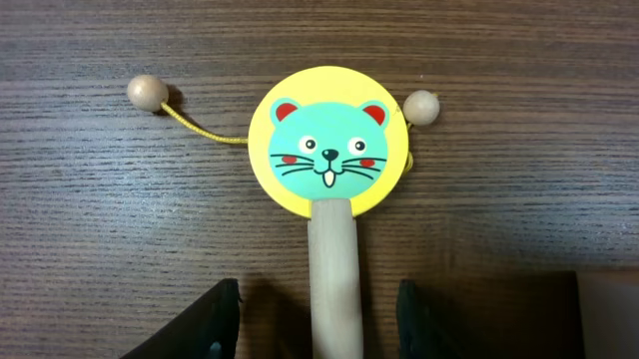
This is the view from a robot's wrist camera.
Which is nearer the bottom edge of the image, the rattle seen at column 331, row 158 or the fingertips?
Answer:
the fingertips
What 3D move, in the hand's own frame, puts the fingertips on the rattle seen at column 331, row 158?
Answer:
right 0.4cm, up 3.4cm and forward 2.2cm
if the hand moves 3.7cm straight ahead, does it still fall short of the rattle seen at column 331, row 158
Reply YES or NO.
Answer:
NO
